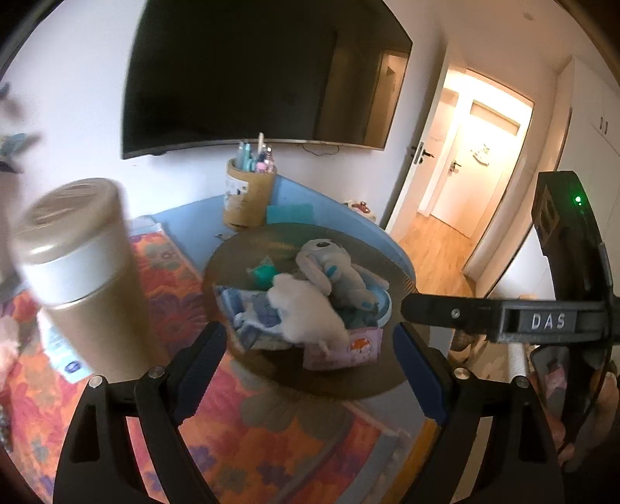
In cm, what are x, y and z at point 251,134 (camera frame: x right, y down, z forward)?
(-10.3, -23.2, 39.4)

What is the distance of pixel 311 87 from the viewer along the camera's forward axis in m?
0.429

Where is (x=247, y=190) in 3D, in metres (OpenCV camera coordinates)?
(-0.104, -0.118, 0.394)

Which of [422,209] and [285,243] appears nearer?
[285,243]

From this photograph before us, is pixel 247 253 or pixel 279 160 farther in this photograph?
pixel 279 160

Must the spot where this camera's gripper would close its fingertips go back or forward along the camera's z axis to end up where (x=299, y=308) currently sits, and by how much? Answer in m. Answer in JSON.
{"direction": "forward", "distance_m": 0.086}

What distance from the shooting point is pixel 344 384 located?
8.74 inches

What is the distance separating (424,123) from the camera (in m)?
1.337

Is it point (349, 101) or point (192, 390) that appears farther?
point (349, 101)

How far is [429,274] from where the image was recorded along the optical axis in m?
1.988

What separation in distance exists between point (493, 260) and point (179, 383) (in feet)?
8.543

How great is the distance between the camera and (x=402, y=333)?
0.330 ft

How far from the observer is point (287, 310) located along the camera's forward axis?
216 mm

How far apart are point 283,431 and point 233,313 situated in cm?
12.6

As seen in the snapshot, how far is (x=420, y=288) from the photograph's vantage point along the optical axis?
1.765 metres

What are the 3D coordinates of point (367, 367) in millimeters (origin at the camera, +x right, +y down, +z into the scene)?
(68, 123, 243)

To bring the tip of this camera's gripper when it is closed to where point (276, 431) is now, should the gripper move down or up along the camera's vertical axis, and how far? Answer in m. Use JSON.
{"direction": "down", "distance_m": 0.128}

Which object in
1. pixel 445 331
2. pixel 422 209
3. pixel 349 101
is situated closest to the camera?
pixel 445 331

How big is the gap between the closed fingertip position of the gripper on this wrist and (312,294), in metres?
0.109

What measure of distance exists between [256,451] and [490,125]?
3865 mm

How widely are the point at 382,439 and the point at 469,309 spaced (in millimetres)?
182

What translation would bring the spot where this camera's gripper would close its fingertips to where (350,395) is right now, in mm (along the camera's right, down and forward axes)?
(37, 80, 43)

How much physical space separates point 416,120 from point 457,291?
4.964 ft

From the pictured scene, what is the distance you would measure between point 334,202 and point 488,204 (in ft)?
11.233

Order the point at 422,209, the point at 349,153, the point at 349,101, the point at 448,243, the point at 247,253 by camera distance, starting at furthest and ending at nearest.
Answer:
1. the point at 422,209
2. the point at 448,243
3. the point at 349,153
4. the point at 349,101
5. the point at 247,253

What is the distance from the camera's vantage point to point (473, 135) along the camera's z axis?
7.893 ft

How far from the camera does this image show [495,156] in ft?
7.563
